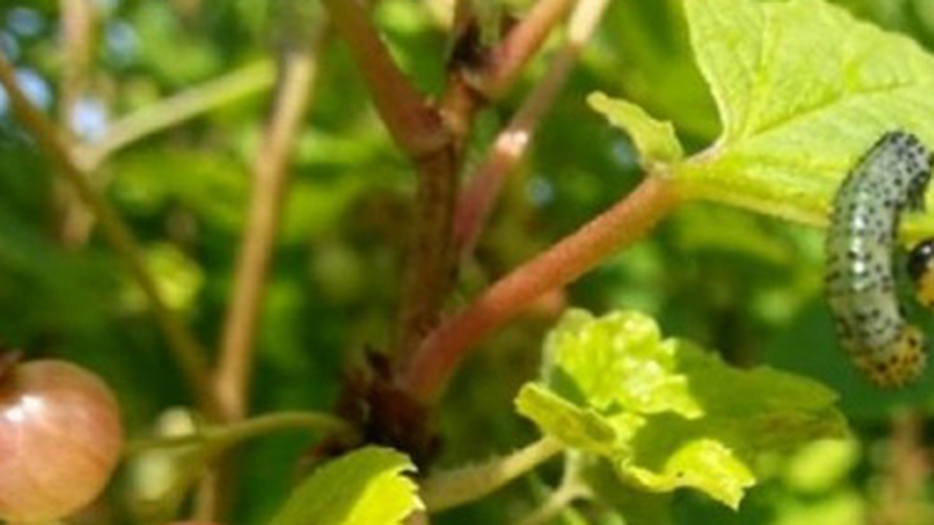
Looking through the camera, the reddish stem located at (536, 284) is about twelve centimetres away.
